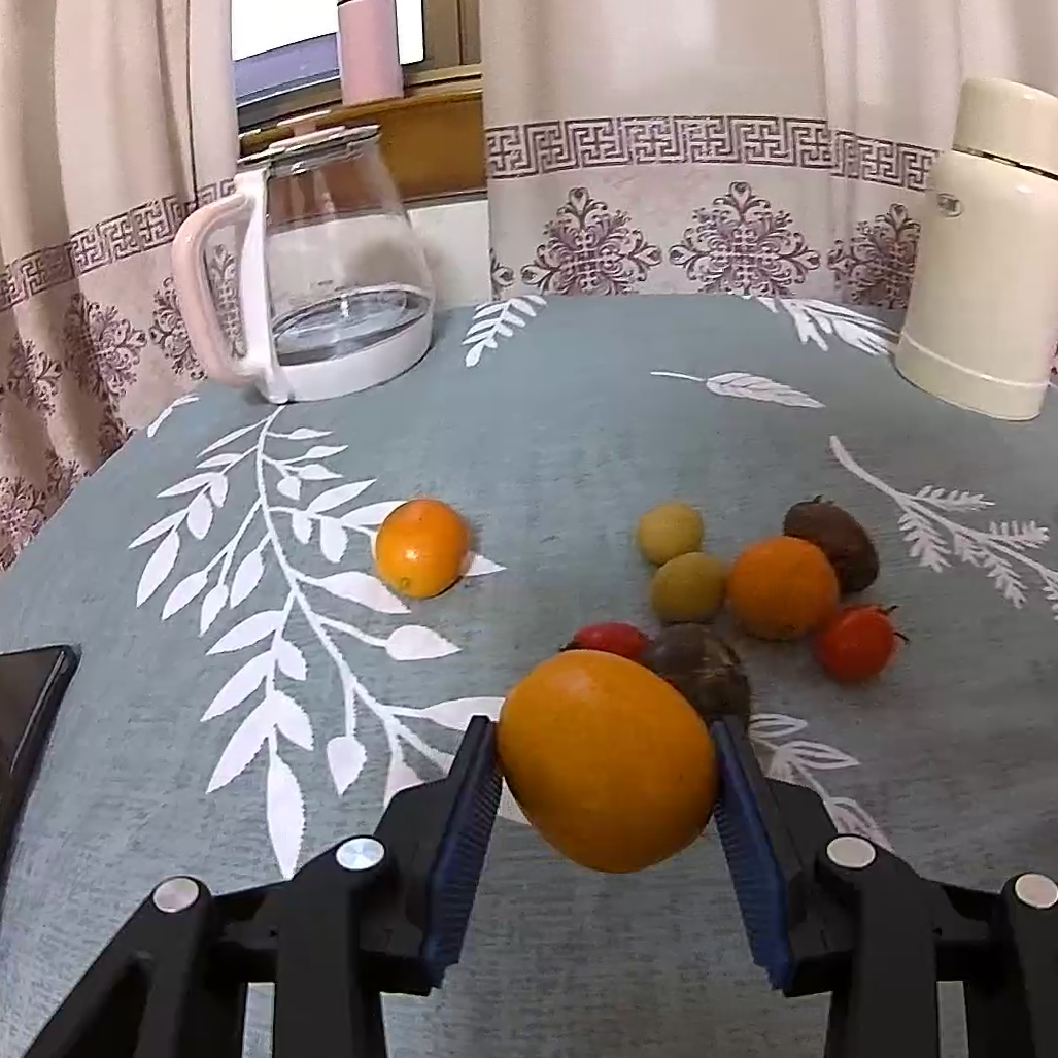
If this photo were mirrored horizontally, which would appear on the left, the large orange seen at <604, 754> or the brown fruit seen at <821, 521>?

The brown fruit.

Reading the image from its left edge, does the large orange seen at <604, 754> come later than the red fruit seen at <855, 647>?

No.

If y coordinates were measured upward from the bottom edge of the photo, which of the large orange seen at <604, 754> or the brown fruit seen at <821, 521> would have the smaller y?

The large orange.

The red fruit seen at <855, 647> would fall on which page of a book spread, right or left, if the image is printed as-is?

Right.

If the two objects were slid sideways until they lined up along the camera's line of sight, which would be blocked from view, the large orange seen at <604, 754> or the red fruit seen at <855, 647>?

The red fruit.

